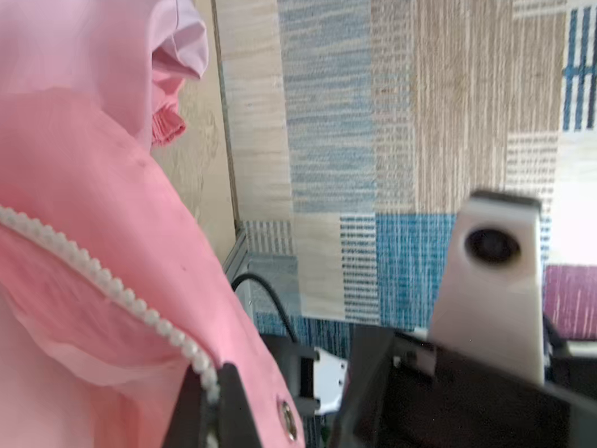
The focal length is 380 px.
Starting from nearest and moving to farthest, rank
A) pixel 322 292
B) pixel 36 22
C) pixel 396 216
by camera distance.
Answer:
pixel 36 22, pixel 396 216, pixel 322 292

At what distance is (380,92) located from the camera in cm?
65.7

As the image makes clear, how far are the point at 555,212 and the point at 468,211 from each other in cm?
57.1

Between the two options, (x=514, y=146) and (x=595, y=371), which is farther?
(x=514, y=146)

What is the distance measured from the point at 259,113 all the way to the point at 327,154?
0.468ft

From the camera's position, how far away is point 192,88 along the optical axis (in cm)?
51.0

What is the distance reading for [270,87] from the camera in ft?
2.211

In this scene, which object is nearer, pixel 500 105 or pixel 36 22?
pixel 36 22

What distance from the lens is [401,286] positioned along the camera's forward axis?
2.547 feet

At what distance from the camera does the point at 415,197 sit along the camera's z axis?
0.713m

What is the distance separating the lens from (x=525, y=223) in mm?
199

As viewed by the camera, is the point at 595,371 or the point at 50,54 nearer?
the point at 50,54

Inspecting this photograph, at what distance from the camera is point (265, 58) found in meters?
0.657

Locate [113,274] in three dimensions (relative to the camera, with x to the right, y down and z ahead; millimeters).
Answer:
(-45, 12, 88)

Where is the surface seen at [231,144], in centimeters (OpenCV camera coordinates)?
(-13.4, -14.6, 72.0)

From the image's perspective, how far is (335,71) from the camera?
652 millimetres

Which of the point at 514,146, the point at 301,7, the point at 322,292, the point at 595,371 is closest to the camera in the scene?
the point at 595,371

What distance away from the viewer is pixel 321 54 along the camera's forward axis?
64.5cm

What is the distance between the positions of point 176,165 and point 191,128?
0.072 meters

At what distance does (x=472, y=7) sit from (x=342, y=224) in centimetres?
38.0

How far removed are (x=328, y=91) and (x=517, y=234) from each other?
516 millimetres

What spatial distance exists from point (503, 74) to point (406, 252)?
12.10 inches

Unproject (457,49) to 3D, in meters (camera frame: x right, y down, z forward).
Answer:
(0.238, -0.255, 0.621)
